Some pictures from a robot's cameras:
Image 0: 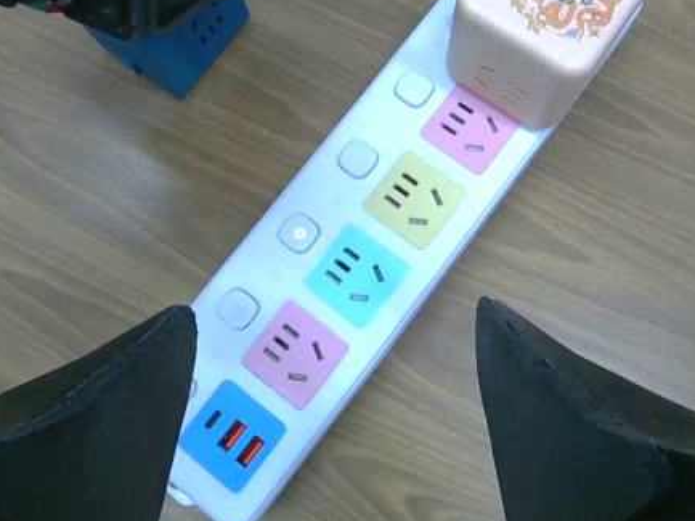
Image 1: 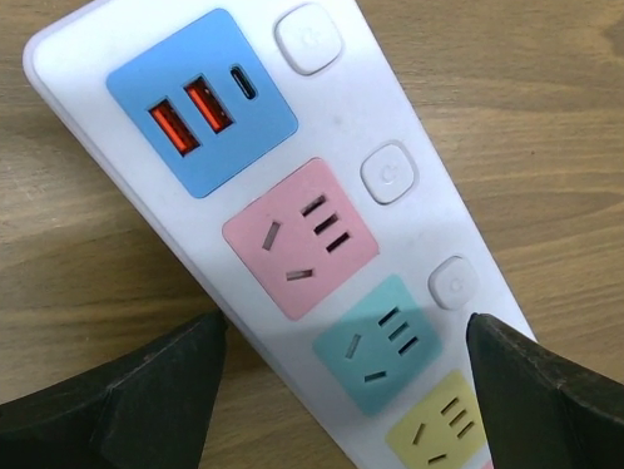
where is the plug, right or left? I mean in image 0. Right
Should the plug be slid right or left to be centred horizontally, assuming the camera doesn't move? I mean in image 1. Left
